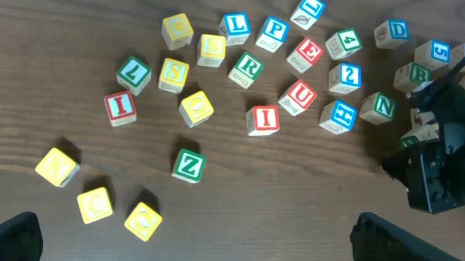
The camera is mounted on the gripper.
- TCP correction for the blue-faced cube @ (x=310, y=8): 15.7cm right, then 1.1cm up.
- the yellow wooden cube @ (x=94, y=202) offset from gripper (L/R): 10.2cm left.
- the blue-faced cube @ (x=310, y=8) z-depth: 43.9cm.
- left or right the block @ (x=262, y=116): Right.
- tool tip to the block @ (x=262, y=116) along axis: 27.9cm.
